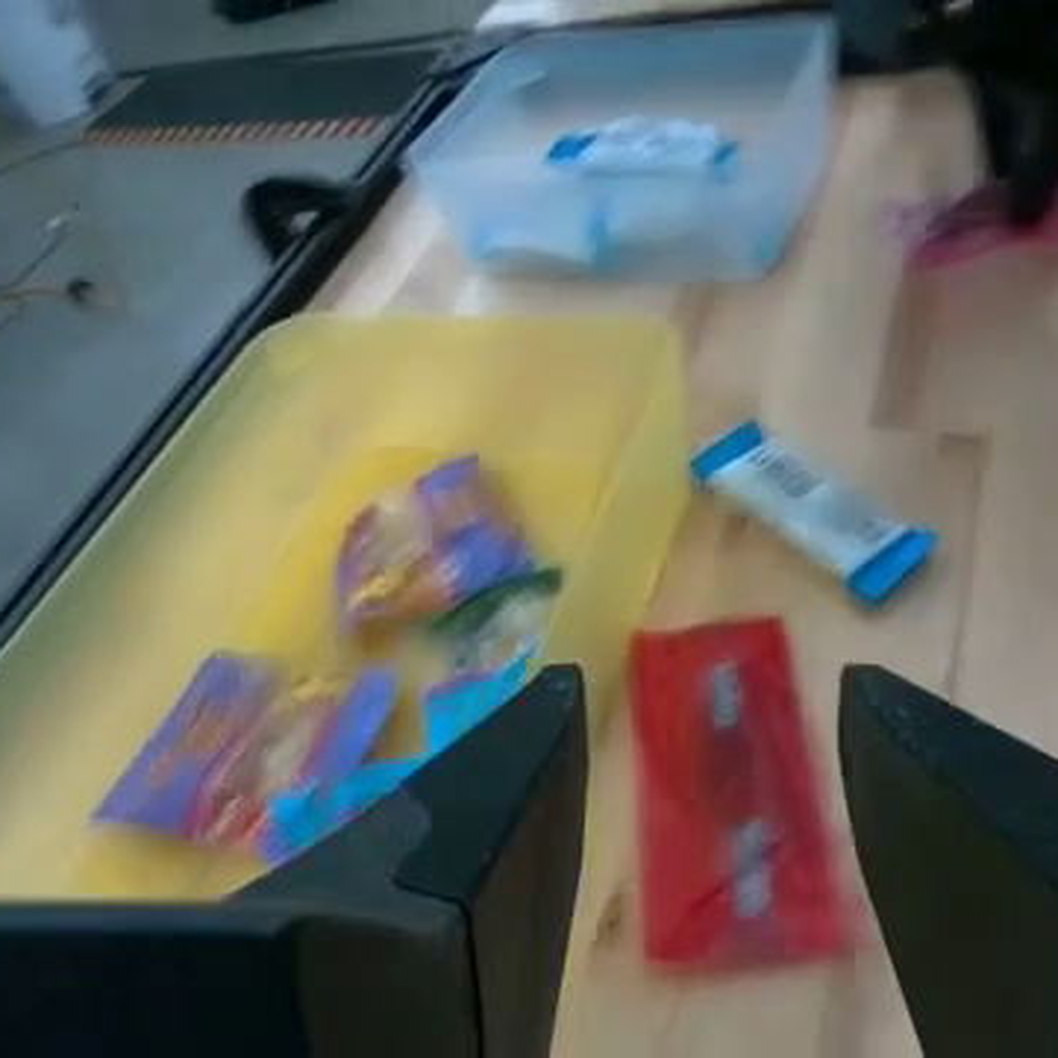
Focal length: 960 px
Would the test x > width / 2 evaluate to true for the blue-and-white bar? Yes.
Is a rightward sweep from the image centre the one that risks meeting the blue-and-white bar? Yes.
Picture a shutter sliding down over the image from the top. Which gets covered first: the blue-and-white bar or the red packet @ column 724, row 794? The blue-and-white bar.
